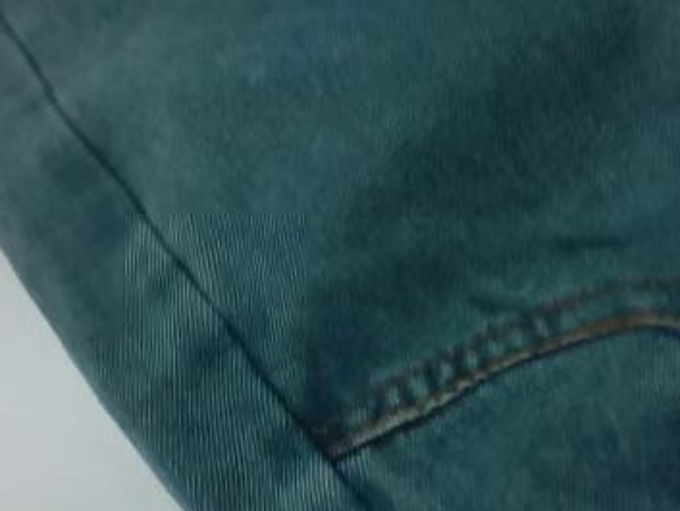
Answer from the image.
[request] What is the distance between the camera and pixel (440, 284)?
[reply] 9.7 inches
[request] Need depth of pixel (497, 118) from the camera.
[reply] 9.9 inches
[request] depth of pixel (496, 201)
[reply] 9.7 inches
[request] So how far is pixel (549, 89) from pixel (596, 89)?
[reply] 0.4 inches
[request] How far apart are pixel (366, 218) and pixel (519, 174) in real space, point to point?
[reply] 1.3 inches
